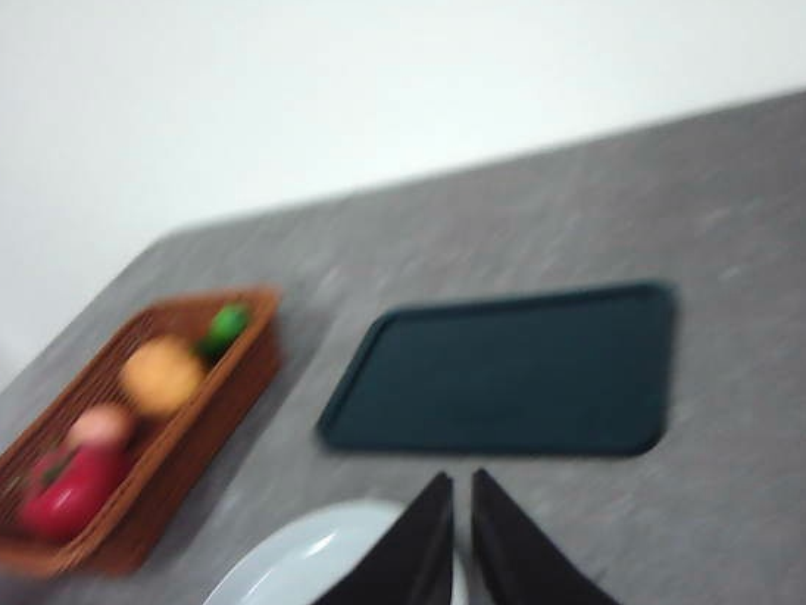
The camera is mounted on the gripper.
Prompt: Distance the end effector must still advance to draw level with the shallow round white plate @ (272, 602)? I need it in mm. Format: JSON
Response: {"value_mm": 221}

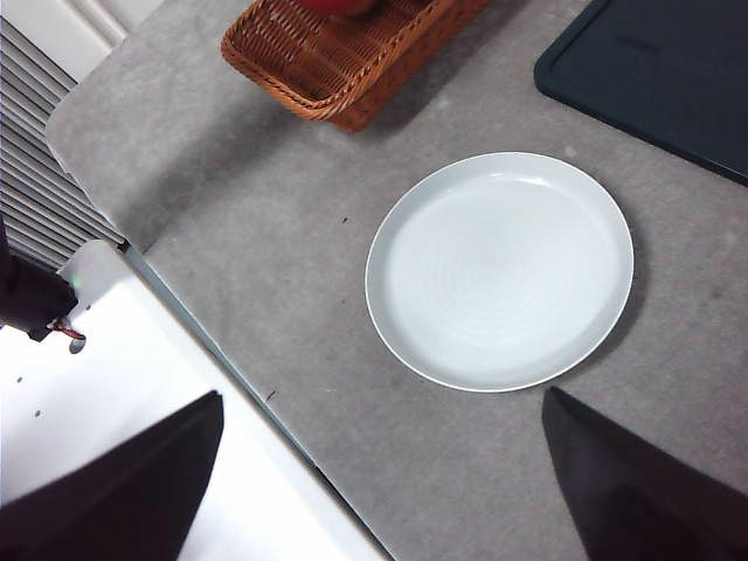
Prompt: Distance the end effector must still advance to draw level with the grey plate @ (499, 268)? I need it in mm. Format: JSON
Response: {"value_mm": 254}

